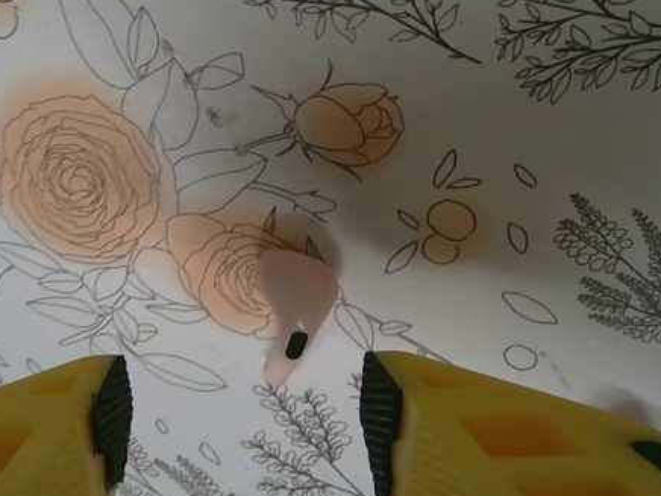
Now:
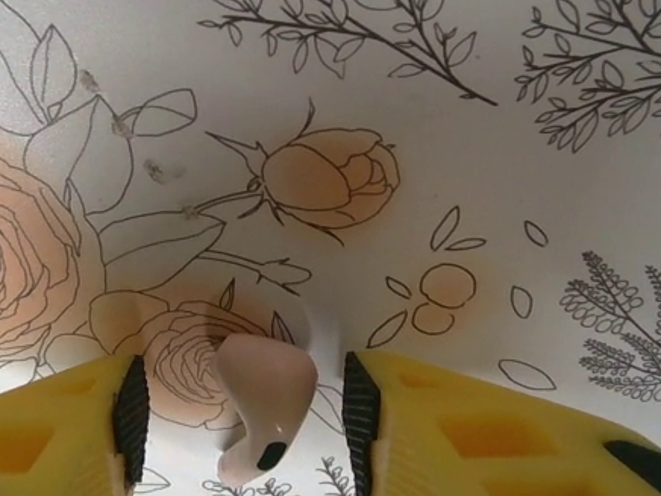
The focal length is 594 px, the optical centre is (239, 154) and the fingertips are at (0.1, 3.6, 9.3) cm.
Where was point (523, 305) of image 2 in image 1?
[520, 241]
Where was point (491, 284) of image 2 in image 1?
[489, 220]
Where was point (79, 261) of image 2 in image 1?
[159, 188]
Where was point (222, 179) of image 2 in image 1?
[264, 124]
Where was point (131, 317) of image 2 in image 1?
[196, 236]
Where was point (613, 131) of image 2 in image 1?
[586, 85]
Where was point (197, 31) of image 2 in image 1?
[244, 8]
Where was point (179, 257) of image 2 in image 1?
[233, 186]
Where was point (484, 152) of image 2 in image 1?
[473, 103]
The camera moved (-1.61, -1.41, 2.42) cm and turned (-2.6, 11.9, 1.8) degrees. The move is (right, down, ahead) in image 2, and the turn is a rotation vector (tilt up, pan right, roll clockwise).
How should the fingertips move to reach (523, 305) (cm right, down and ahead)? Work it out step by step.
In image 1: (520, 241)
Lens distortion: small
Without the rotation = (520, 241) rotated by (2.6, -11.9, -1.8) degrees = (382, 202)
Disparity in x = 382 - 523 = -141 px
Pixels from centre = 382 - 239 = 143 px
Depth = (focal length * move right - pixels from centre * move ahead) / disparity = (594 * (-1.61) - 143 * 2.42) / (-141) = (-956.34 - 346.06) / (-141) = -1302.4 / (-141) = 9.2 cm
Right of the camera = (x - centre x) * depth / focal length = (523 - 239) * 9.2 / 594 = 4.4 cm
Down from the camera = (y - centre y) * depth / focal length = (305 - 154) * 9.2 / 594 = 2.3 cm
Offset = (right, down, depth) - fingertips = (4.4, 2.3, 9.2) - (0.1, 3.6, 9.3) = (4.3, -1.3, -0.1) cm
If I closed now, would that point be between the fingertips? maybe
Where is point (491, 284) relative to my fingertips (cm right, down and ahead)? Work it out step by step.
In image 1: (489, 220)
Lens distortion: small
Without the rotation = (489, 220) rotated by (2.6, -11.9, -1.8) degrees = (354, 184)
Disparity in x = 354 - 491 = -137 px
Pixels from centre = 354 - 239 = 115 px
Depth = (focal length * move right - pixels from centre * move ahead) / disparity = (594 * (-1.61) - 115 * 2.42) / (-137) = (-956.34 - 278.3) / (-137) = -1234.64 / (-137) = 9.0 cm
Right of the camera = (x - centre x) * depth / focal length = (491 - 239) * 9.0 / 594 = 3.8 cm
Down from the camera = (y - centre y) * depth / focal length = (284 - 154) * 9.0 / 594 = 2.0 cm
Offset = (right, down, depth) - fingertips = (3.8, 2.0, 9.0) - (0.1, 3.6, 9.3) = (3.7, -1.6, -0.3) cm
If I closed now, would that point be between the fingertips? maybe
